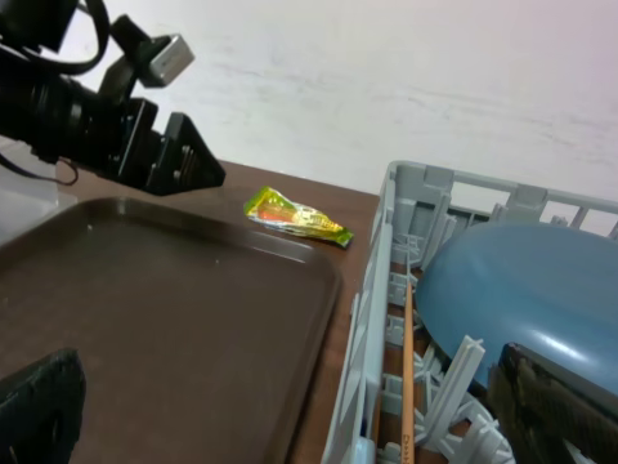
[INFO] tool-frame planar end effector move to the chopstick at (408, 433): Right by 7.5 centimetres, then down by 14.1 centimetres.
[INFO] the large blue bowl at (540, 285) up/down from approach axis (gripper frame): Down by 7.0 centimetres.
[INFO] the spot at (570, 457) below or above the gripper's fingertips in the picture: Below.
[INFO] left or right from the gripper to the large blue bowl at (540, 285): Right.
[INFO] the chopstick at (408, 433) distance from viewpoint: 24.7 centimetres.
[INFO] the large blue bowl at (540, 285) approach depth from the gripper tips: 15.4 centimetres.
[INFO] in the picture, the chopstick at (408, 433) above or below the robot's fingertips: Below.
